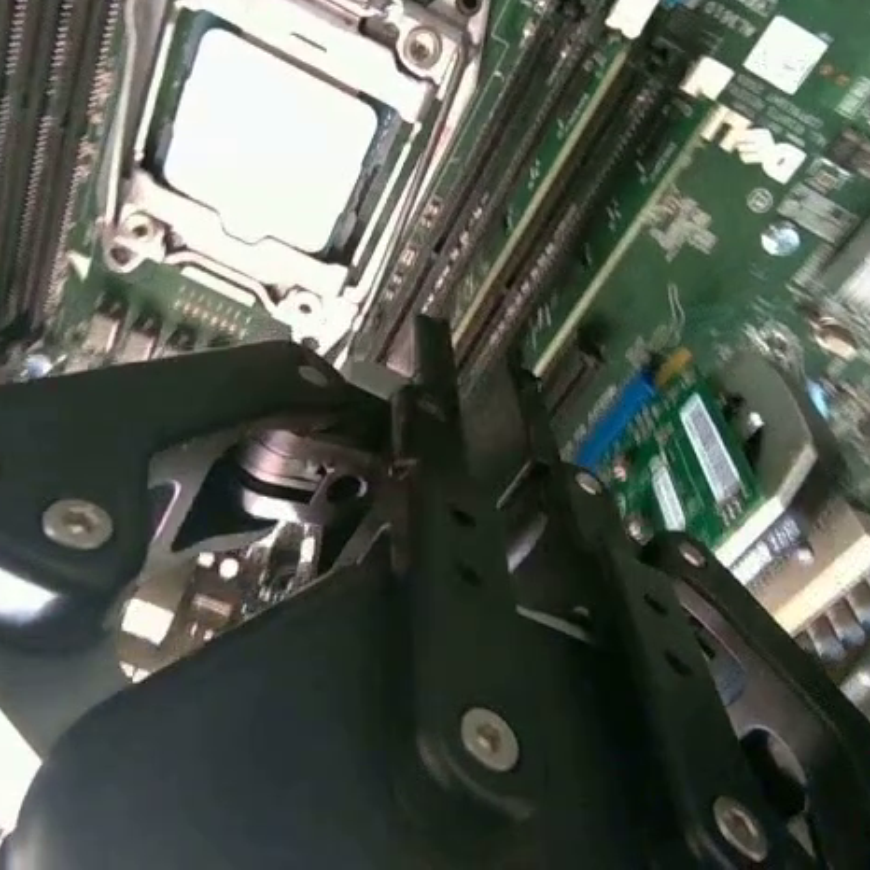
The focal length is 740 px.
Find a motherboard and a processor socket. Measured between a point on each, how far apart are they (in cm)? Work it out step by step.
Motherboard: at (712, 198), depth ≈ 17.8 cm
Processor socket: at (310, 94), depth ≈ 16.7 cm
Gap in the image plane ≈ 9.8 cm
Depth gap = 17.8 − 16.7 = 1.1 cm
Straight-line distance = √(gap in the image plane² + depth gap²) = √(9.8² + 1.1²) = 9.9 cm
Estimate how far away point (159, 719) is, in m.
0.061
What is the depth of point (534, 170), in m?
0.176
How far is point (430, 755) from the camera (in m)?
0.062
